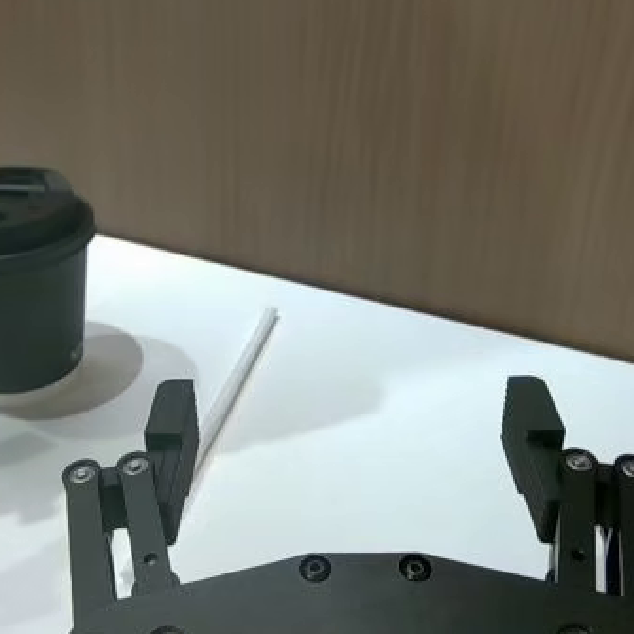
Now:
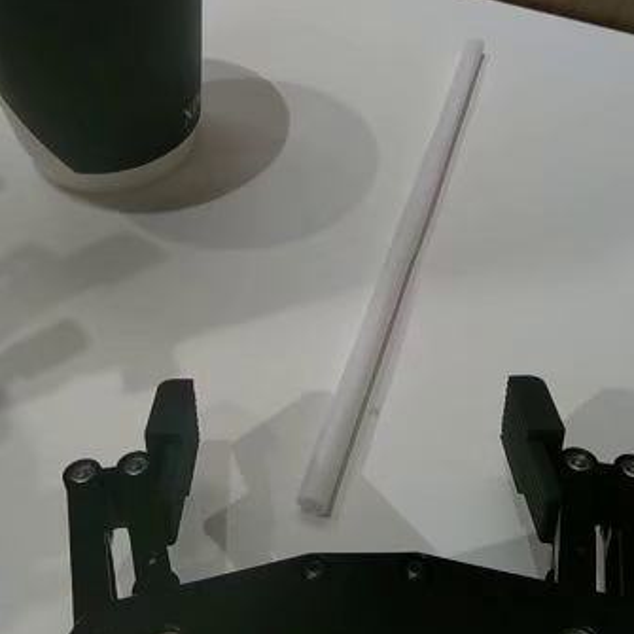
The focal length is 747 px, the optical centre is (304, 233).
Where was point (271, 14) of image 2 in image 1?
[138, 291]
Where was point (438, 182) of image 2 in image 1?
[236, 395]
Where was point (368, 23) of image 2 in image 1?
[203, 296]
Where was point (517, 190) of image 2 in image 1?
[287, 399]
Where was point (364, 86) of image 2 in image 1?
[196, 337]
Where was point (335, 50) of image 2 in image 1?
[179, 314]
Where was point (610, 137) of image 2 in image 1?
[351, 365]
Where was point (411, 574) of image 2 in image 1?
on the gripper
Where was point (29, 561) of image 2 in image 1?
out of view
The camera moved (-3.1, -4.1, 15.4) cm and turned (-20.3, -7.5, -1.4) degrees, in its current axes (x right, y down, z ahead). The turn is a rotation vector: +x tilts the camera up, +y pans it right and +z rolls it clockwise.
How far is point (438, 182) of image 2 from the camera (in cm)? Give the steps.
Same point in image 1: (236, 395)
Lens distortion: small
With the camera's turn undone = (236, 395) rotated by (20.3, 7.5, 1.4) degrees = (335, 126)
Disparity in x = 335 - 438 = -103 px
Pixels from centre = 335 - 304 = 31 px
Depth = (focal length * move right - pixels from centre * move ahead) / disparity = (747 * (-3.1) - 31 * 15.4) / (-103) = (-2315.7 - 477.4) / (-103) = -2793.1 / (-103) = 27.1 cm
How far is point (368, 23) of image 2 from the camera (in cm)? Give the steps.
Same point in image 1: (203, 296)
Lens distortion: small
With the camera's turn undone = (203, 296) rotated by (20.3, 7.5, 1.4) degrees = (302, 25)
Disparity in x = 302 - 368 = -66 px
Pixels from centre = 302 - 304 = -2 px
Depth = (focal length * move right - pixels from centre * move ahead) / disparity = (747 * (-3.1) - (-2) * 15.4) / (-66) = (-2315.7 - (-30.8)) / (-66) = -2284.9 / (-66) = 34.6 cm
